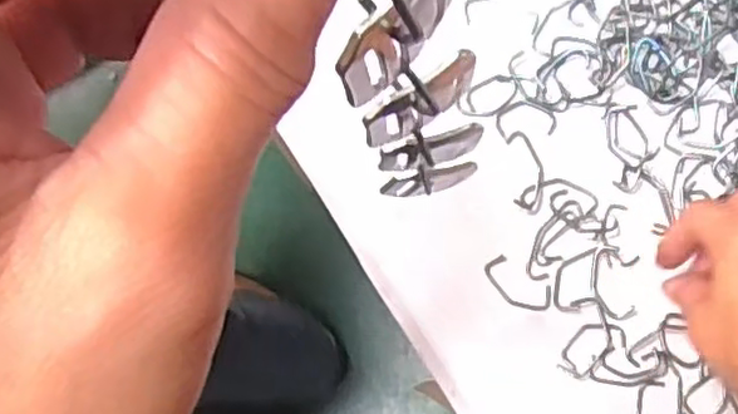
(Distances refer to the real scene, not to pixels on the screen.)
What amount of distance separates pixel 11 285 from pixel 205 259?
0.021 meters

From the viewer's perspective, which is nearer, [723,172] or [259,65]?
[259,65]

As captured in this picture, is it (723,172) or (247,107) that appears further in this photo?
(723,172)

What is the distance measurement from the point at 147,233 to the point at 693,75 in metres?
0.356

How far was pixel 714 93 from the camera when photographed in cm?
38.7

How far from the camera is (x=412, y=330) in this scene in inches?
15.76

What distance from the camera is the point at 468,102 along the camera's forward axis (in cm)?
40.7

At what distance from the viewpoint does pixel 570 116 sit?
15.79 inches

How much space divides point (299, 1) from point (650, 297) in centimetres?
31.8

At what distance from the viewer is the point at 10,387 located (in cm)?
9.8

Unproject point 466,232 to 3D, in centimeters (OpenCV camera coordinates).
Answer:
(5.1, 1.3, 39.9)

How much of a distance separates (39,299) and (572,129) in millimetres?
339

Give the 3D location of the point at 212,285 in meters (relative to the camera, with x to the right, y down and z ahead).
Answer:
(-0.019, 0.010, 0.106)

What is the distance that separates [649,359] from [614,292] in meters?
0.039

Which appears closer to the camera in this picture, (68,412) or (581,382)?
(68,412)

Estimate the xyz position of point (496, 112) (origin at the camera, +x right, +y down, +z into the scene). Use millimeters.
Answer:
(67, -49, 406)

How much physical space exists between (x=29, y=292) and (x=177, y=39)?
0.035 m

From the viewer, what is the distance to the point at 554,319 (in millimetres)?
389

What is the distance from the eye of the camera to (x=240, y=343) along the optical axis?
82.9cm

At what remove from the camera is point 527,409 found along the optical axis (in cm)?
38.5

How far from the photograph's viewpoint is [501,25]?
16.19 inches
